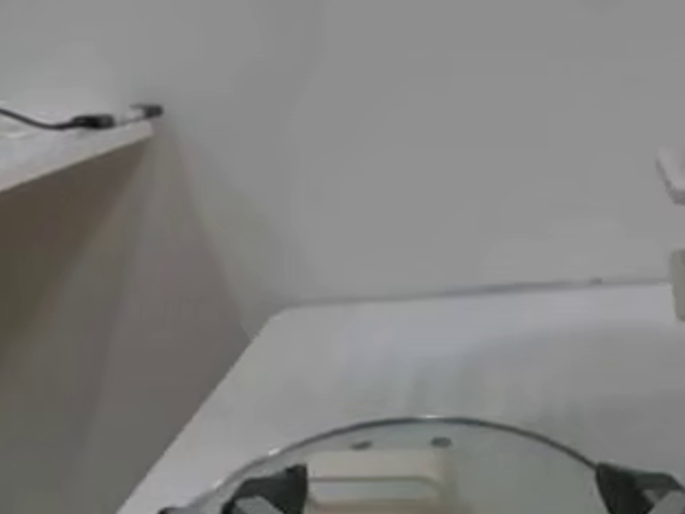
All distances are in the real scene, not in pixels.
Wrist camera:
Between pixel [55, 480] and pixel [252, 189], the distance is 465 mm.
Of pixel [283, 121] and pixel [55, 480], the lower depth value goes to pixel [283, 121].
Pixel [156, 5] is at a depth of 699 mm.
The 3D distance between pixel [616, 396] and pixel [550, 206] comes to 233 mm.
